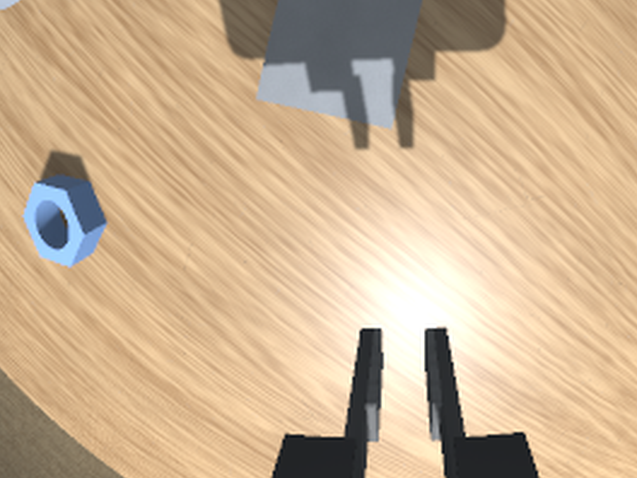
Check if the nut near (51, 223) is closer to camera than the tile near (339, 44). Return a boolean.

false

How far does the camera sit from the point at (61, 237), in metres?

roughly 0.206 m

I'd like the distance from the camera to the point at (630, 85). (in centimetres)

roughly 14.4 cm

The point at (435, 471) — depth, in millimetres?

roughly 230 mm

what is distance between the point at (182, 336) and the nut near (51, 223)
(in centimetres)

roughly 9.1 cm

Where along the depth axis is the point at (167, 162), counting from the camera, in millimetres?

roughly 190 mm

